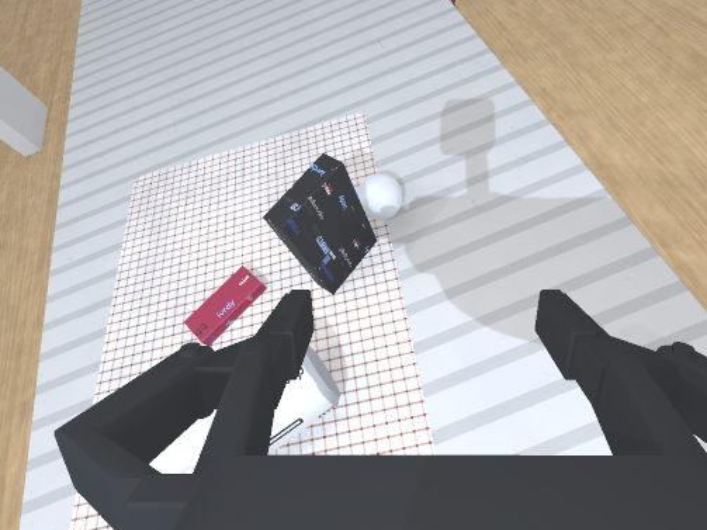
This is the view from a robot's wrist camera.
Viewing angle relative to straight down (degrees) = 33
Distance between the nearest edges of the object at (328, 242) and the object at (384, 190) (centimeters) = 1
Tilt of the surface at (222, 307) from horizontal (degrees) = 1
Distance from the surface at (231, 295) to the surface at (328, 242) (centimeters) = 11
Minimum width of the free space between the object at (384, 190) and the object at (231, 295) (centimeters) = 10
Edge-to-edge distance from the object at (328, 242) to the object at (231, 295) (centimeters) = 5
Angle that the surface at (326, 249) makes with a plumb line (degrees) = 0
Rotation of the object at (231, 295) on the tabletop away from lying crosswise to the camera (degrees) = 45
